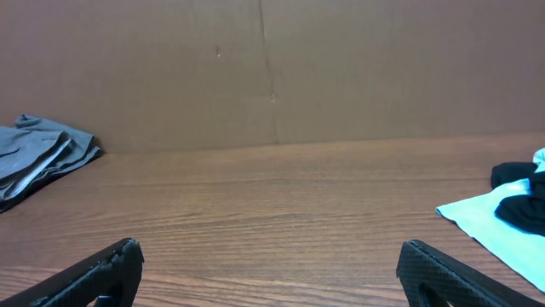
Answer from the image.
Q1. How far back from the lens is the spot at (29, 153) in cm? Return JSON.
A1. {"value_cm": 62.0}

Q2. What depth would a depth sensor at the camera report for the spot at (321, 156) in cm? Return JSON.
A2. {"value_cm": 56.7}

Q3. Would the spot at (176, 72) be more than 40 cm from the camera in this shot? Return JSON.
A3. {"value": true}

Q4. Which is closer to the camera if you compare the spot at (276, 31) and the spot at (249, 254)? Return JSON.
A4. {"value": "spot at (249, 254)"}

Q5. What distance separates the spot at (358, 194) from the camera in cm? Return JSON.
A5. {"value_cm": 43.5}

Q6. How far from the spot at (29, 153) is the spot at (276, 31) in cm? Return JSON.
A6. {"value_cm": 61.2}

